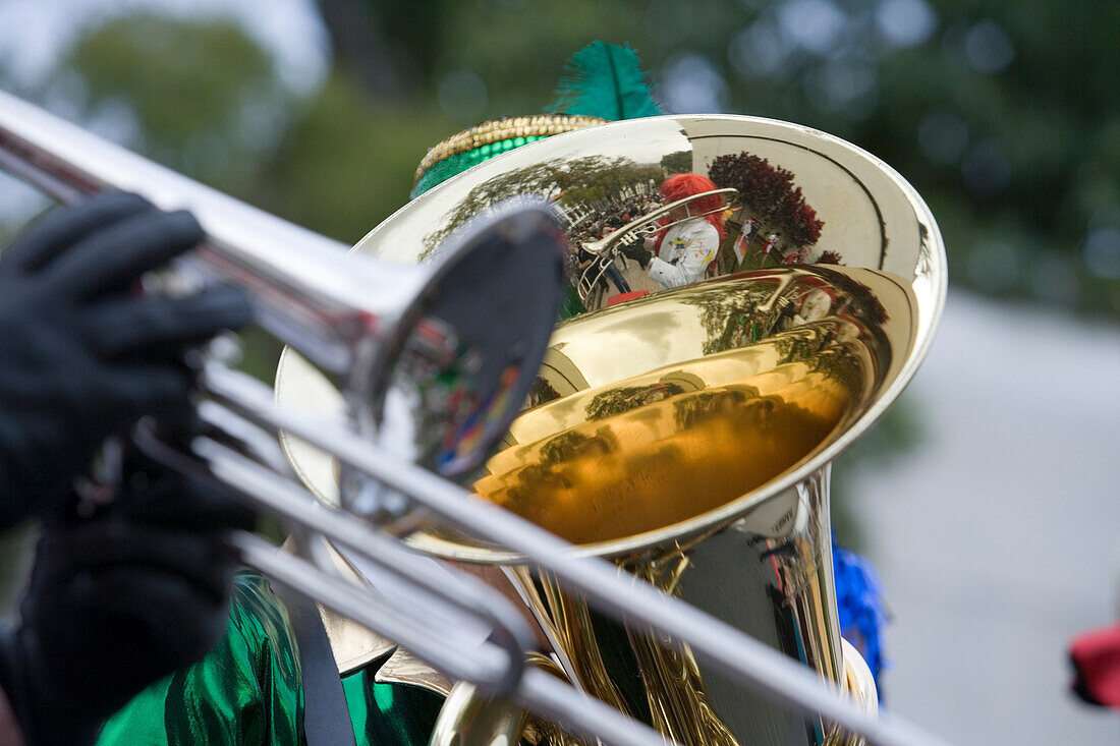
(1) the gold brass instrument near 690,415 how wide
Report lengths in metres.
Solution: ~0.4 m
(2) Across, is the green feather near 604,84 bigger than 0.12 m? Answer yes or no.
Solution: no
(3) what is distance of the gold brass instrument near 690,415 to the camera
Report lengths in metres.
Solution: ~1.2 m
